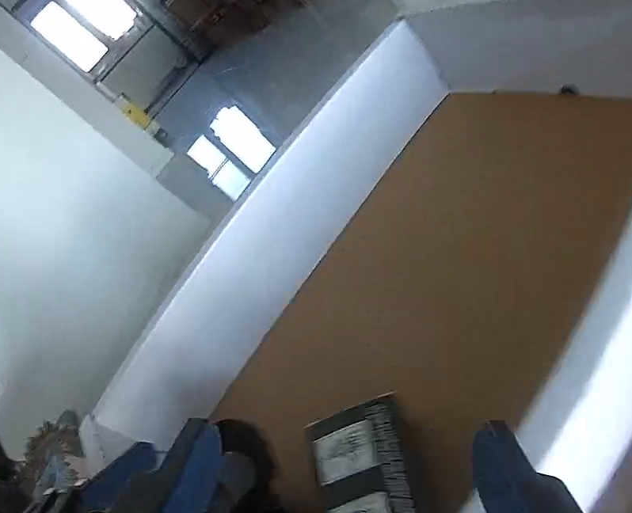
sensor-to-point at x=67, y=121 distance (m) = 1.64
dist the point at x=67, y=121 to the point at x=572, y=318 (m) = 1.86
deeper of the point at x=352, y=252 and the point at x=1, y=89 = point at x=1, y=89
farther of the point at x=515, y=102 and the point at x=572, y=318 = point at x=515, y=102
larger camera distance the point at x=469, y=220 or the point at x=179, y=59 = point at x=179, y=59
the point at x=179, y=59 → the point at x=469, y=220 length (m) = 4.99
